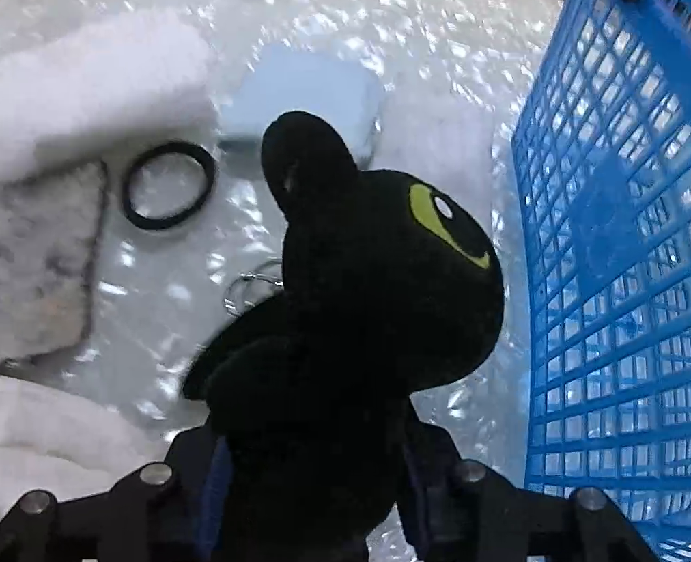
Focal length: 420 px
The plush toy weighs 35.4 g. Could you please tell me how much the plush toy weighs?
35.4 g
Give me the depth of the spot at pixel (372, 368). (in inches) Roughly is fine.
4 inches.
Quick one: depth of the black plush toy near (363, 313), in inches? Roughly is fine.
3 inches.
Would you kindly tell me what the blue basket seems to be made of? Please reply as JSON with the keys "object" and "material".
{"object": "blue basket", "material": "plastic"}
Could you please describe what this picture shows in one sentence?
A gripper holds a black plush toy with a yellow-green eye above a surface covered in bubble wrap, with a blue plastic basket on the right and white cloths, a black ring and other items on the left and behind.
